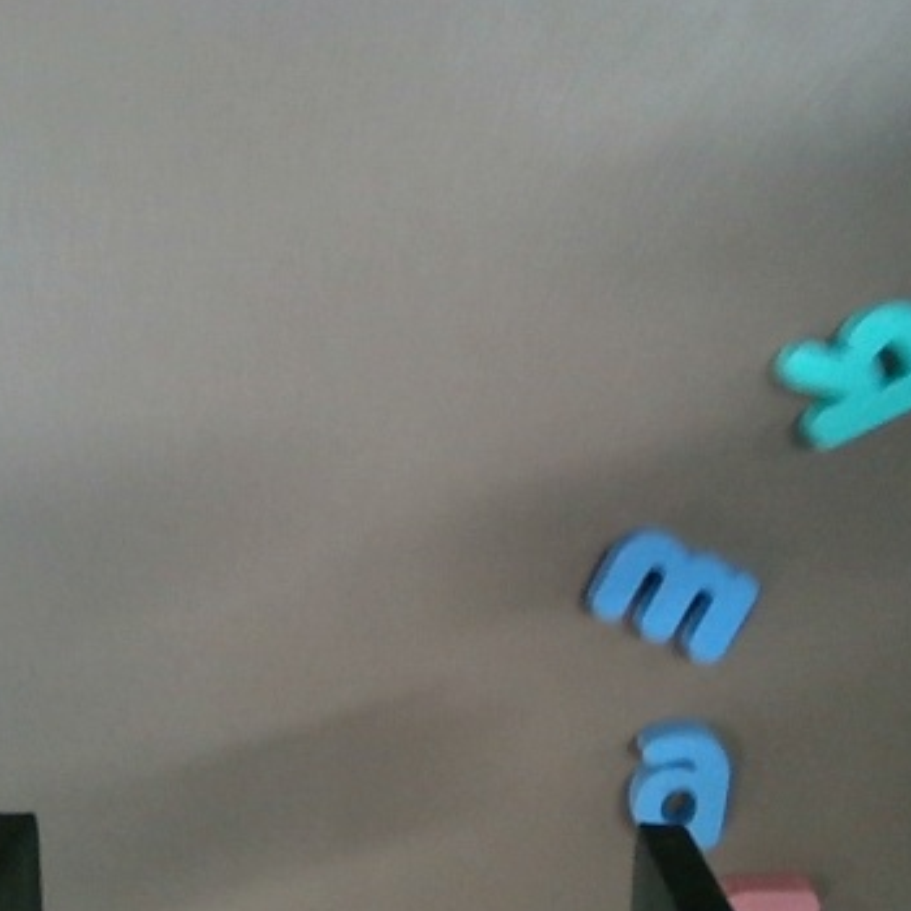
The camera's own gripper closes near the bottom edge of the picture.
Tell the distance of the fingers tips to the pinkish-red letter @ 779,907. (in cm) Tell me briefly. Answer: 16.2 cm in a straight line.
